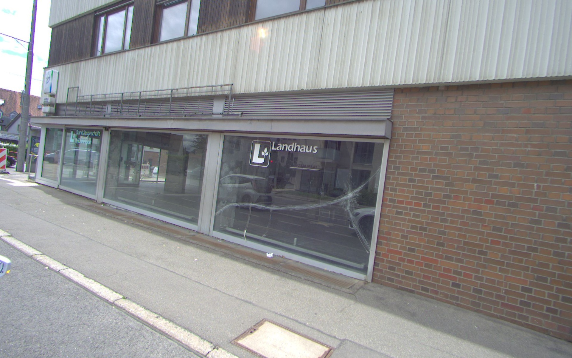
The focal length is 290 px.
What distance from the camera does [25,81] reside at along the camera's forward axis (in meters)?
20.2

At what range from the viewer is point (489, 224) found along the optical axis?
3904 mm

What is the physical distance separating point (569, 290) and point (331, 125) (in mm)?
3611

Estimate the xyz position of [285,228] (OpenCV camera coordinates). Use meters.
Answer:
(-0.06, 1.12, 8.16)

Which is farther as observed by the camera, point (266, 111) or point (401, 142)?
point (266, 111)

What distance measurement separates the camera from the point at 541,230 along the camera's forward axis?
3.63 metres

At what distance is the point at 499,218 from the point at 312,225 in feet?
20.4

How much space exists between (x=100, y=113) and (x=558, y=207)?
11242mm

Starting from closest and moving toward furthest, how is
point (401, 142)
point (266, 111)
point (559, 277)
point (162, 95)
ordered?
point (559, 277) < point (401, 142) < point (266, 111) < point (162, 95)

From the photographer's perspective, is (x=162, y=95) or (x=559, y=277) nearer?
(x=559, y=277)

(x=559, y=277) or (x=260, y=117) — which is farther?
(x=260, y=117)

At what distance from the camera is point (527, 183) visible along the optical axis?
146 inches

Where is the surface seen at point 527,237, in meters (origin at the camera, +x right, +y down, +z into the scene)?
(3.02, 0.61, 3.70)

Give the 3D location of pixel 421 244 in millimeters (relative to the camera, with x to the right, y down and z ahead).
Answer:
(1990, 815, 4346)

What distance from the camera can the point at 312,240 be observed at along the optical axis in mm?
7190

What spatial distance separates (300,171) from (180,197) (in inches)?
337

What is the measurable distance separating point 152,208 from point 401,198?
6581 mm

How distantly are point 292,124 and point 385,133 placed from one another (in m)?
1.64

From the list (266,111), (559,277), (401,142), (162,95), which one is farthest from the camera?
(162,95)

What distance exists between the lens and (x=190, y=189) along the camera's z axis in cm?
1719

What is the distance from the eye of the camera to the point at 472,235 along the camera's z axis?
4.01 metres

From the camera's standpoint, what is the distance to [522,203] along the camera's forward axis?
373 centimetres

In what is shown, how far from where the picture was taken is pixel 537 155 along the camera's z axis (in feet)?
12.1
